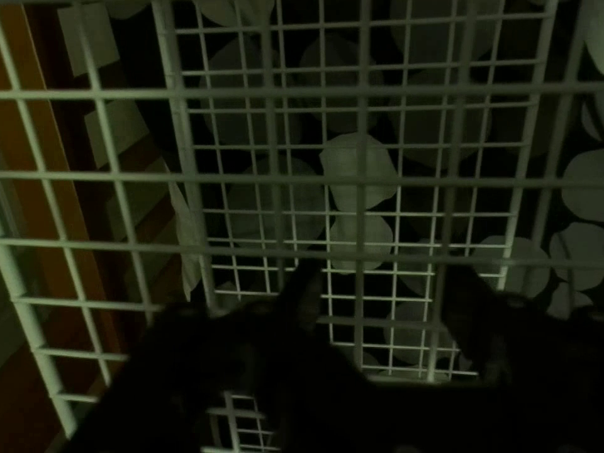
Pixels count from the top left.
- Estimate depth: the surface at (491, 370). (Unit: centimeters) Reply in plain English.
- Roughly 14 cm.
- Estimate depth: the surface at (516, 269). (Unit: centimeters) Reply in plain English.
- Roughly 53 cm.
- Estimate depth: the surface at (516, 281). (Unit: centimeters) Reply in plain English.
- Roughly 54 cm.
- Estimate depth: the surface at (35, 51). (Unit: centimeters) Reply in plain English.
- Roughly 38 cm.
- Estimate depth: the surface at (594, 150). (Unit: centimeters) Reply in plain English.
- Roughly 47 cm.
- Estimate depth: the surface at (596, 124). (Unit: centimeters) Reply in plain English.
- Roughly 46 cm.
